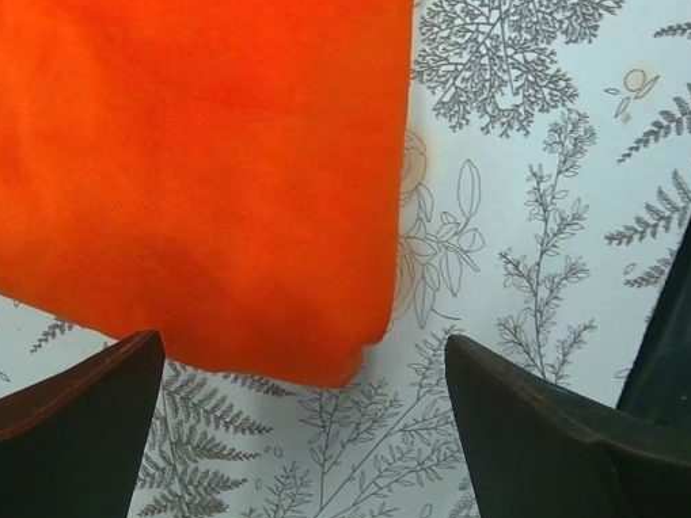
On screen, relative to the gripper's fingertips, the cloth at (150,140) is higher.
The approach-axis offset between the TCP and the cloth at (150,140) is 6.4 cm.
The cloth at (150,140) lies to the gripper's left.
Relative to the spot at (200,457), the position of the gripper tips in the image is higher.
